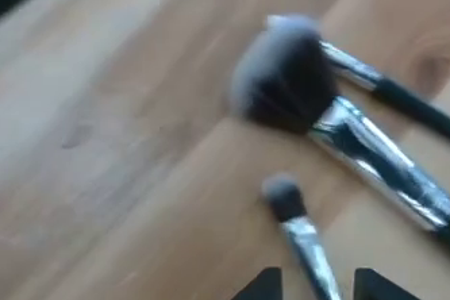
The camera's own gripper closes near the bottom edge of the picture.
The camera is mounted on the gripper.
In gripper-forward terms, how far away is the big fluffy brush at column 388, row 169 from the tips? 3.3 centimetres
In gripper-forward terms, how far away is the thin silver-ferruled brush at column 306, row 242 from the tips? 2.1 centimetres
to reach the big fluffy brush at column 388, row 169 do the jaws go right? Yes
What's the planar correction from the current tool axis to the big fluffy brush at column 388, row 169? Right by 2.2 centimetres; up by 2.3 centimetres
